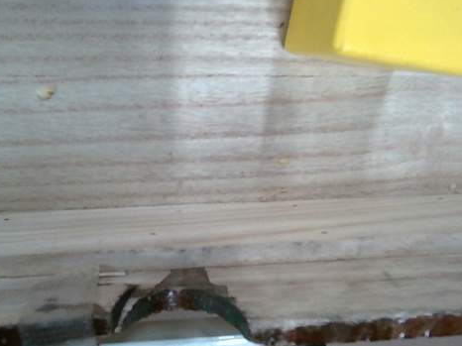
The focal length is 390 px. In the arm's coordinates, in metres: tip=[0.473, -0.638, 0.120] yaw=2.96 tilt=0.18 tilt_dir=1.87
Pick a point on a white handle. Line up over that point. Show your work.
White handle: pixel (164, 343)
Spot straight below the gripper: (172, 297)
Offset right in the picture ≈ -0.003 m
Offset up in the picture ≈ 0.016 m (measured in the arm's xy plane; from this camera angle, the point appears below the landing spot)
Picture right, in the arm's axes = (cos(yaw), sin(yaw)) = (cos(2.96), sin(2.96)) = (-0.984, 0.181)
Picture up, in the arm's axes = (-sin(yaw), cos(yaw)) = (-0.181, -0.984)
Move = offset right × picture right + offset up × picture up = -0.003 × (-0.984, 0.181) + 0.016 × (-0.181, -0.984) = (0.000, -0.016) m
Goal = tip + move = (0.473, -0.638) + (0.000, -0.016) = (0.473, -0.654) m
Distance to move = √(0.000² + (-0.016)²) = 0.016 m
Lined up before moving (within 0.02 m)? 0.016 < 0.02, so yes
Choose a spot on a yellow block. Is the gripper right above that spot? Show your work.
Yellow block: pixel (403, 1)
Spot straight below the gripper: (172, 297)
Offset right in the picture ≈ 0.070 m
Offset up in the picture ≈ 0.123 m
Picture right, in the arm's axes = (cos(yaw), sin(yaw)) = (cos(2.96), sin(2.96)) = (-0.984, 0.181)
Picture up, in the arm's axes = (-sin(yaw), cos(yaw)) = (-0.181, -0.984)
Move = offset right × picture right + offset up × picture up = 0.070 × (-0.984, 0.181) + 0.123 × (-0.181, -0.984) = (-0.091, -0.108) m
Goal = tip + move = (0.473, -0.638) + (-0.091, -0.108) = (0.382, -0.746) m
Distance to move = √((-0.091)² + (-0.108)²) = 0.141 m
Lined up (within 0.02 m)? 0.141 ≥ 0.02, so no
